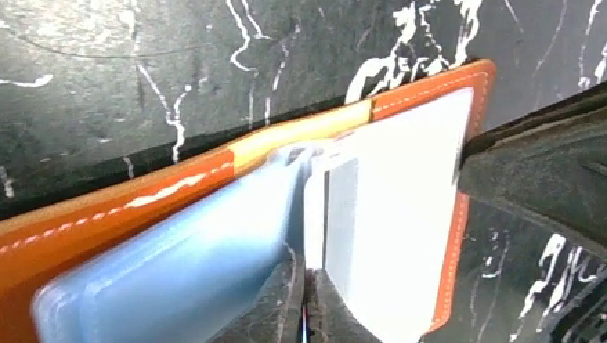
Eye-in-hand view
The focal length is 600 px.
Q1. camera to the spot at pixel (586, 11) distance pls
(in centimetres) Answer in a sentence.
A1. Looking through the camera, the spot at pixel (586, 11) is about 22.0 cm away.

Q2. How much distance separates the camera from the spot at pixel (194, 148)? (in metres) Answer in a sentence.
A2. In this image, the depth of the spot at pixel (194, 148) is roughly 0.123 m.

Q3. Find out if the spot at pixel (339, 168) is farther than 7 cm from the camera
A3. Yes.

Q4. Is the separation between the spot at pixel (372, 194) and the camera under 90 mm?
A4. No.

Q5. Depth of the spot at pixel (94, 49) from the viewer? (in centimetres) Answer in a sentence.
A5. In camera coordinates, the spot at pixel (94, 49) has a depth of 10.1 cm.

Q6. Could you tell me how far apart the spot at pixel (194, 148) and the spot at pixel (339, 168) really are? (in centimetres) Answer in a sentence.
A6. The distance separating the spot at pixel (194, 148) and the spot at pixel (339, 168) is roughly 3.8 cm.

